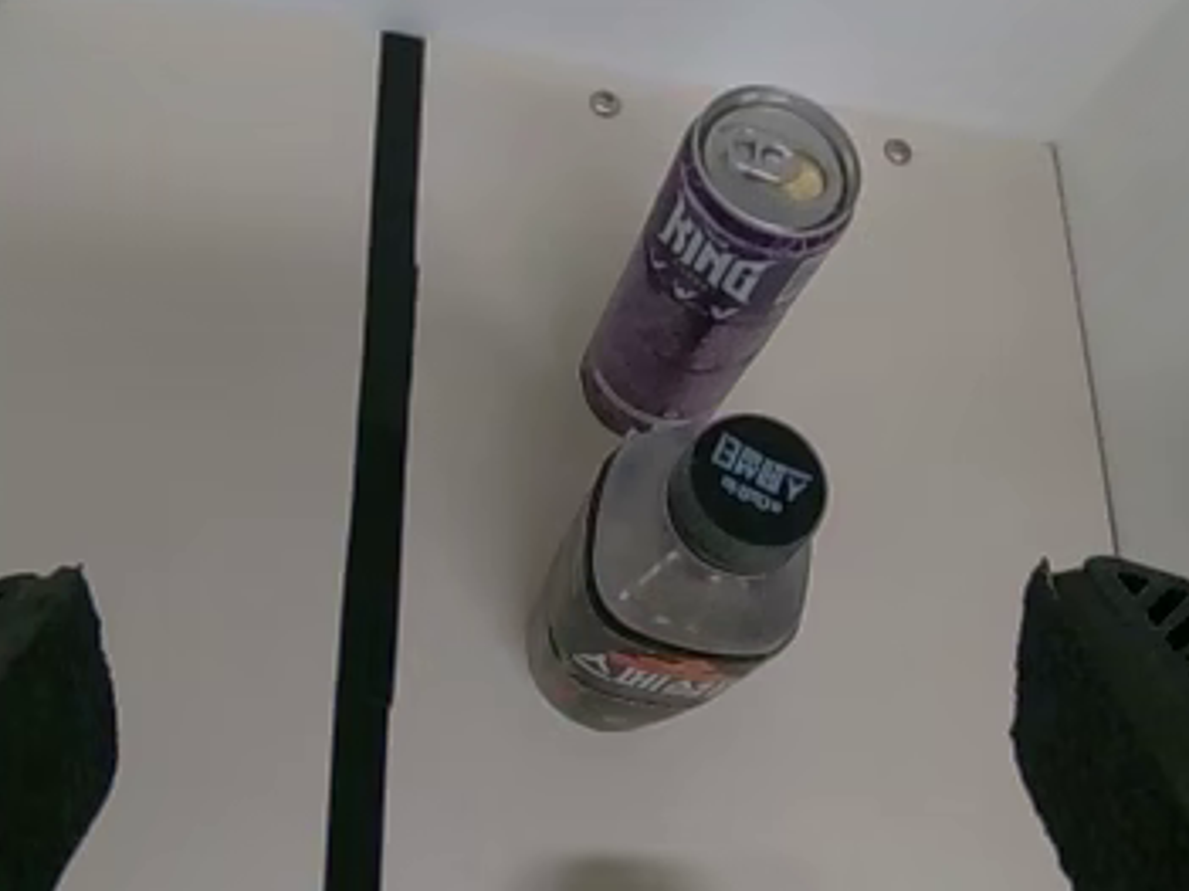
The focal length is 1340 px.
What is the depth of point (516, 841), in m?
0.460
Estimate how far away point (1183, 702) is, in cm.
9.1
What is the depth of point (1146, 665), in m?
0.096
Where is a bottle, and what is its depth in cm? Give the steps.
Position in the image: (675, 587)
Opposite edges: (570, 528), (796, 619)
Size in pixels = sqrt((796 - 570)^2 + (619 - 528)^2) = 244 px
True size: about 7.2 cm
Depth = focal length * true size / size in pixels = 1340 * 7.2 / 244 = 39.5 cm
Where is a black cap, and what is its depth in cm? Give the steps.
Position in the image: (750, 492)
Opposite edges: (691, 549), (802, 439)
Size in pixels = sqrt((802 - 691)^2 + (549 - 439)^2) = 156 px
True size: about 4.2 cm
Depth = focal length * true size / size in pixels = 1340 * 4.2 / 156 = 36.1 cm
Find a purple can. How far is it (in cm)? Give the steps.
Position in the image: (760, 194)
Opposite edges: (645, 233), (788, 304)
Size in pixels = sqrt((788 - 645)^2 + (304 - 233)^2) = 160 px
True size: about 5.1 cm
Depth = focal length * true size / size in pixels = 1340 * 5.1 / 160 = 42.7 cm
